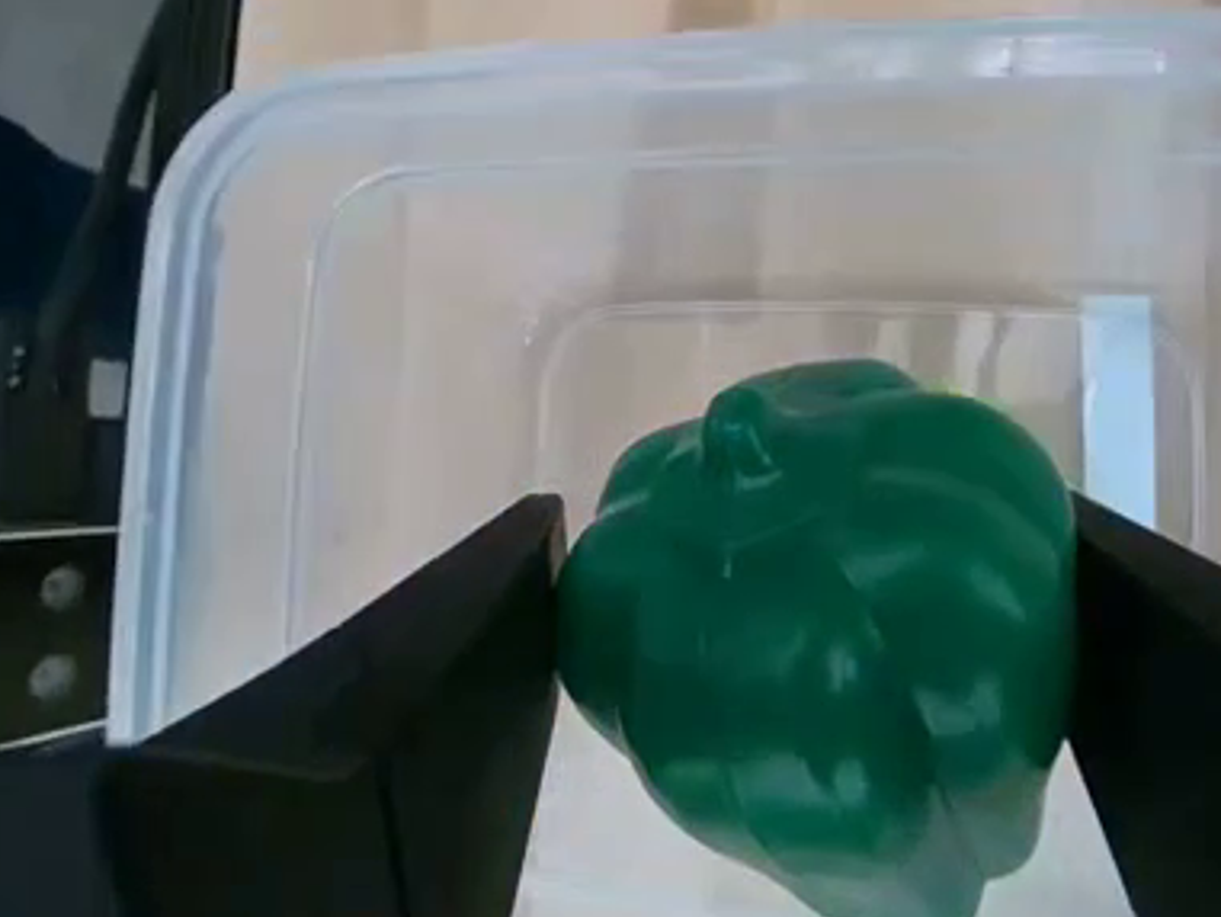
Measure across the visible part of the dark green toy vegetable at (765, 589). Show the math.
Actual span ~ 4.3 cm
Opposite edges: (601, 508), (1060, 737)
Span in pixels = sqrt((1060 - 601)**2 + (737 - 508)**2) = 513 px
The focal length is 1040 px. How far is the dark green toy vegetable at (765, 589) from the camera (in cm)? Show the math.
Distance = focal length * actual span / span in pixels = 1040 * 4.3 / 513 = 8.7 cm
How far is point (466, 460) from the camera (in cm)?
22.0
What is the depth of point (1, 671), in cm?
19.8
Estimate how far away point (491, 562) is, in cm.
8.8
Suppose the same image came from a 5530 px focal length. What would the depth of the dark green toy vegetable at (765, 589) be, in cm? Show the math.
Distance = focal length * actual span / span in pixels = 5530 * 4.3 / 513 = 46.4 cm
